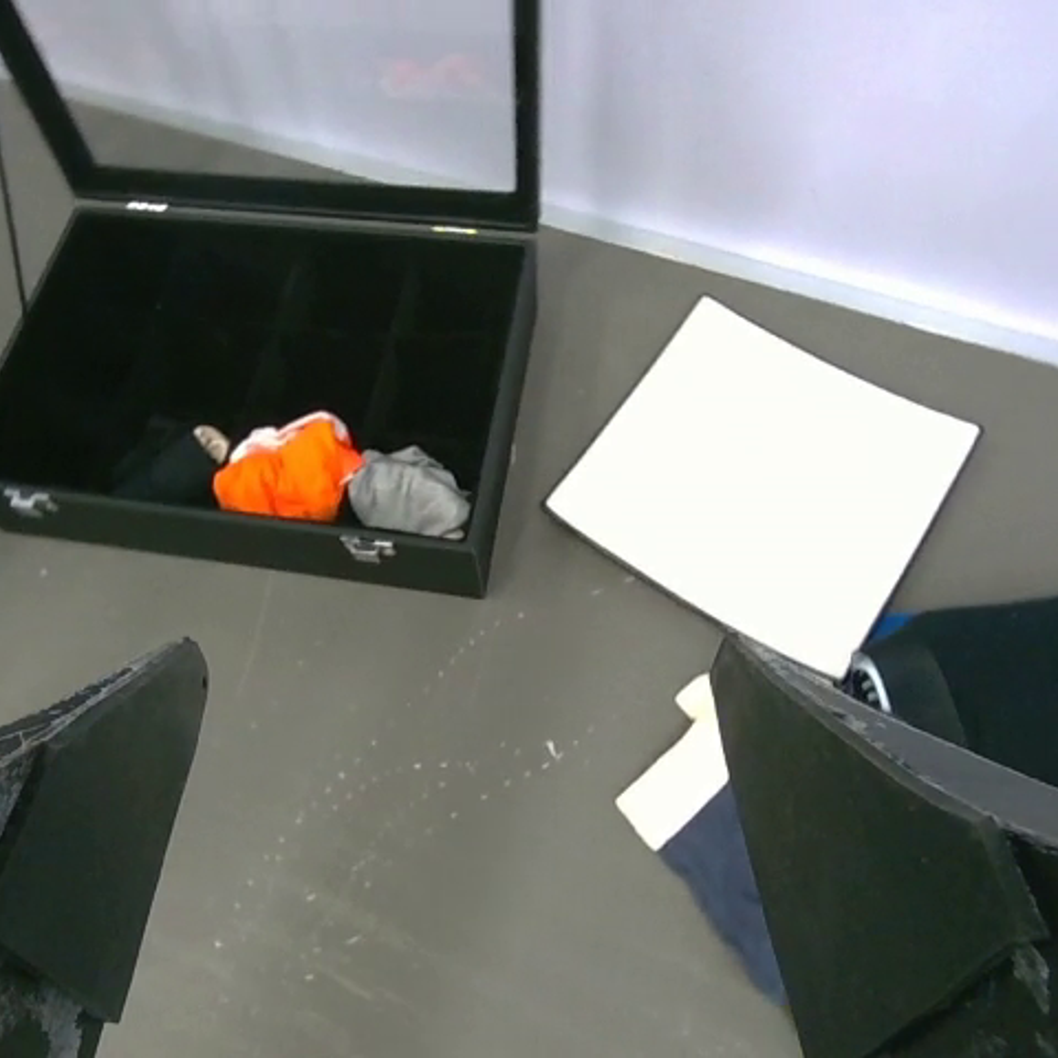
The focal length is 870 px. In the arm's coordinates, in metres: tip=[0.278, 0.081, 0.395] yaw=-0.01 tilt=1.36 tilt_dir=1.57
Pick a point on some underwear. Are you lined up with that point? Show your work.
Underwear: at (1045, 684)
Going straight down, the gripper lands at: (508, 887)
Offset right in the image: about 0.287 m
Offset up in the image: about 0.089 m
Image right, in the arm's axes = (cos(yaw), sin(yaw)) = (cos(-0.01), sin(-0.01)) = (1.000, -0.010)
Image up, in the arm's axes = (-sin(yaw), cos(yaw)) = (0.010, 1.000)
Move = offset right * image right + offset up * image up = 0.287 * (1.000, -0.010) + 0.089 * (0.010, 1.000) = (0.288, 0.086) m
New position = tip + move = (0.278, 0.081) + (0.288, 0.086) = (0.566, 0.167) m
Length of the move = sqrt(0.288^2 + 0.086^2) = 0.301 m
Lined up (within 0.02 m)? 0.301 >= 0.02, so no
